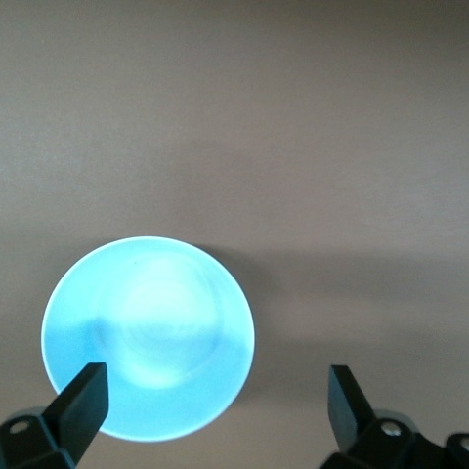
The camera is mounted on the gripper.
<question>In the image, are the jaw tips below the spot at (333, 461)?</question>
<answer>No</answer>
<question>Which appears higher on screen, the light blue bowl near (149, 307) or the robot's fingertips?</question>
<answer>The light blue bowl near (149, 307)</answer>
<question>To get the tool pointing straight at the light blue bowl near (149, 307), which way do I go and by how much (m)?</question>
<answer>0.053 m left; 0.001 m up</answer>
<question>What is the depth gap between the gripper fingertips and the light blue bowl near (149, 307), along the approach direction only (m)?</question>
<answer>Approx. 0.091 m</answer>
